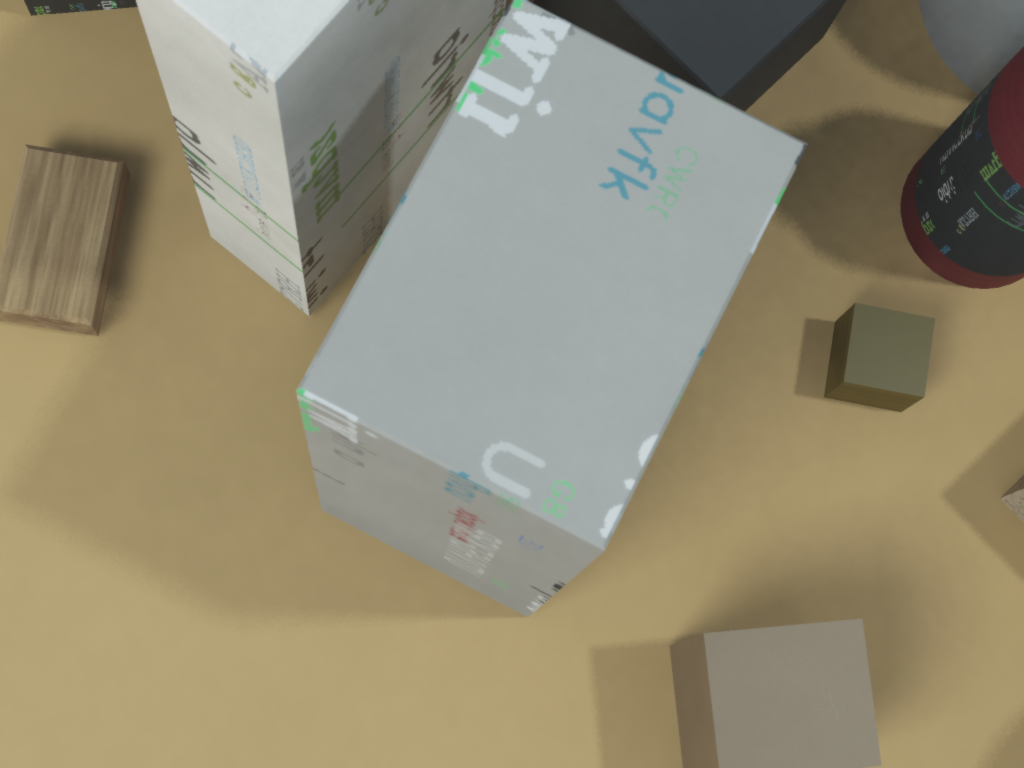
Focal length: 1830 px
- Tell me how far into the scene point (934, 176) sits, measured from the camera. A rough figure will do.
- 51 centimeters
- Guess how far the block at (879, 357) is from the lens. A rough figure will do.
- 51 centimeters
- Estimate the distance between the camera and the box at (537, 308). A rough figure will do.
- 35 centimeters
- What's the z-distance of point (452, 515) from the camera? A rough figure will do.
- 40 centimeters
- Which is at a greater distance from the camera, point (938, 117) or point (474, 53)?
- Point (938, 117)
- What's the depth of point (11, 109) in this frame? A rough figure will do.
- 53 centimeters
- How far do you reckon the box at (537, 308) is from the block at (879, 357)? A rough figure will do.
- 19 centimeters
